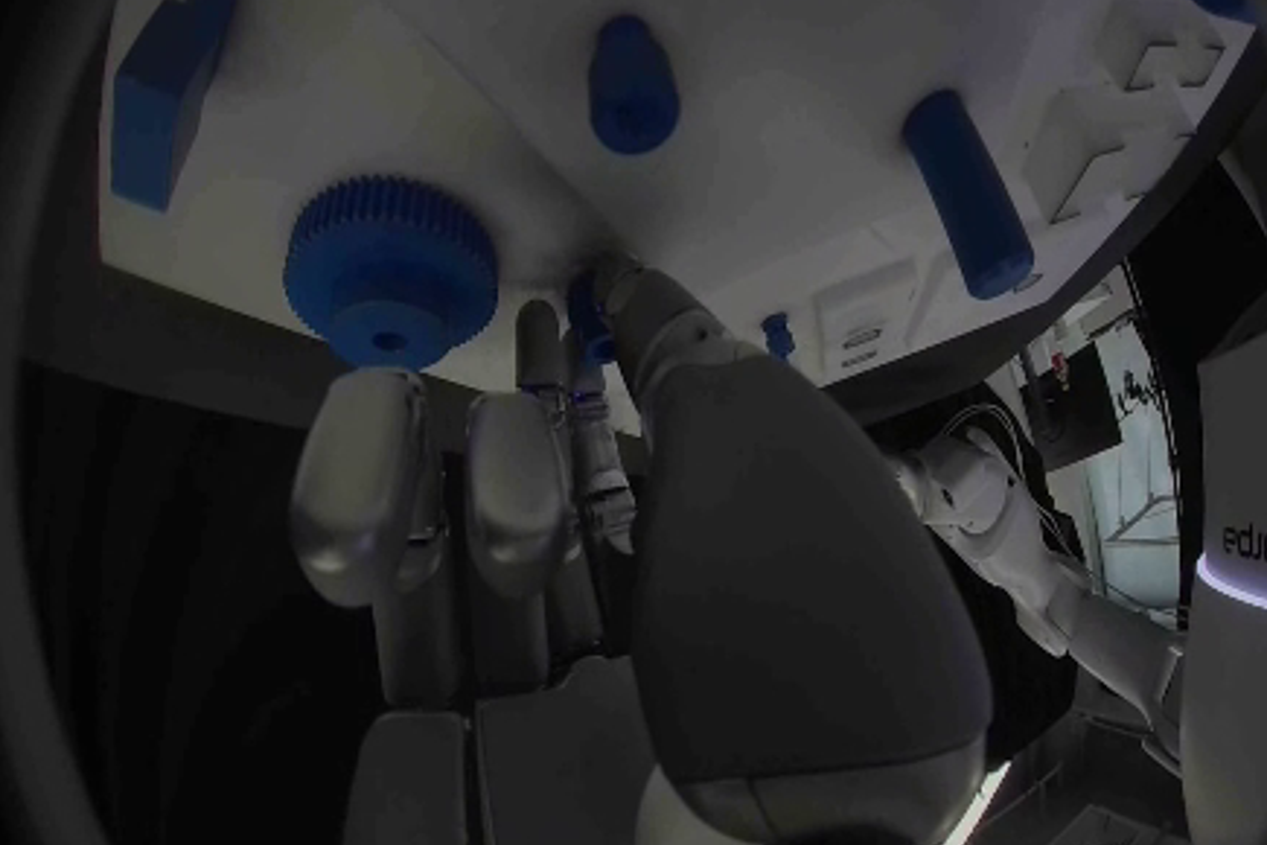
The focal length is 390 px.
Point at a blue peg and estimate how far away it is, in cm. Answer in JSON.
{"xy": [636, 83], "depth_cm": 4.9}
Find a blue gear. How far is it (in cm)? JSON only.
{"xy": [388, 263], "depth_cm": 8.1}
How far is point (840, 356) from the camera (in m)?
0.245
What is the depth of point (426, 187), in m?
0.081
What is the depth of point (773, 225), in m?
0.106
